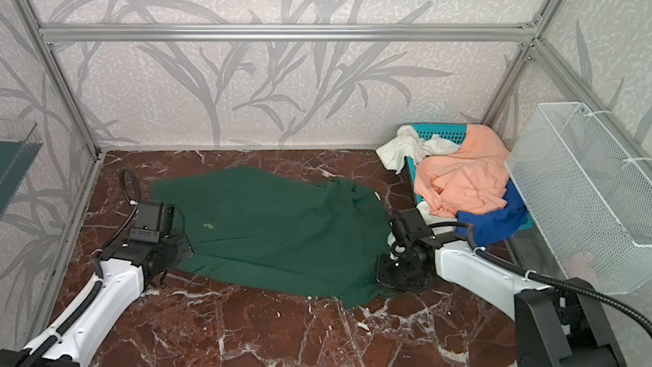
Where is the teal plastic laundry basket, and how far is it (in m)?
(456, 134), 1.173 m
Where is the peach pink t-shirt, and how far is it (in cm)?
(471, 179), 103.5 cm
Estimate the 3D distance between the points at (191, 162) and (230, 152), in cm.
12.5
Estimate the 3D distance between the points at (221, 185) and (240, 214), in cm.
10.7
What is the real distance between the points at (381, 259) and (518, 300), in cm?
37.7
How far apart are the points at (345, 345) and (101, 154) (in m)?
0.910
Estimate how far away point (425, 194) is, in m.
0.976
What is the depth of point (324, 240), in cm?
103.7
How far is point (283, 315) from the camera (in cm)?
90.5
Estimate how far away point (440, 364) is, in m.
0.840
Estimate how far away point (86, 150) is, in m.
1.242
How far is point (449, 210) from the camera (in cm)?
97.3
